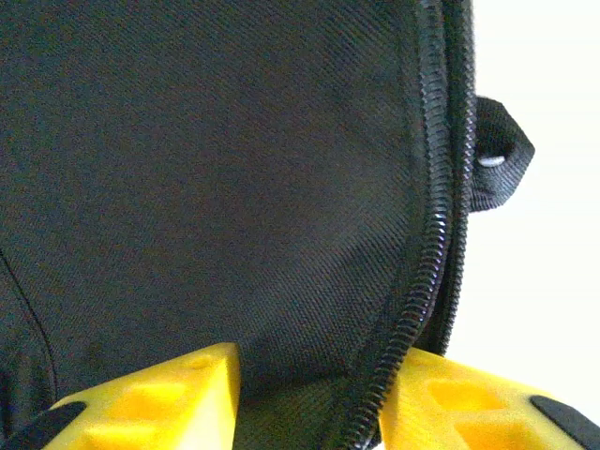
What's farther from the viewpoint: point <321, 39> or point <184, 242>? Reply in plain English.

Of point <321, 39> and point <184, 242>, the camera is farther from point <184, 242>.

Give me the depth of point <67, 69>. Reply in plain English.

Seen from the camera, point <67, 69> lies at a depth of 4.5 inches.

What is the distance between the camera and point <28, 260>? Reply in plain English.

Looking through the camera, point <28, 260> is about 5.6 inches away.

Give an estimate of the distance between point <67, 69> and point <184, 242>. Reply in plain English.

The distance separating point <67, 69> and point <184, 242> is roughly 2.6 inches.

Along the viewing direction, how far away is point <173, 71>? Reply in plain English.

The estimated depth of point <173, 71> from the camera is 4.2 inches.

